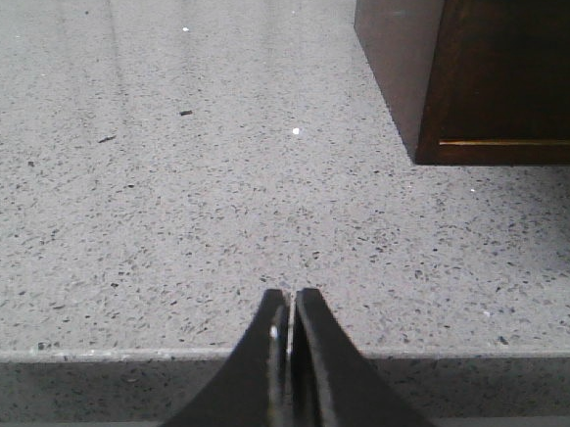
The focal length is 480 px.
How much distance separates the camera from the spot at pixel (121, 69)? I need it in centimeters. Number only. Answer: 36.7
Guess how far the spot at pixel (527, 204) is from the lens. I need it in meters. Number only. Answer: 0.230
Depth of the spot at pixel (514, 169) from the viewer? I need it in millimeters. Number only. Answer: 253
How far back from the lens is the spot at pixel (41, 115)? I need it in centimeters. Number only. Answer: 30.4
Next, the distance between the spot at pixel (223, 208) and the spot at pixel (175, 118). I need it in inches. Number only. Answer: 4.0
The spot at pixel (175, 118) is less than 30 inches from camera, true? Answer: yes
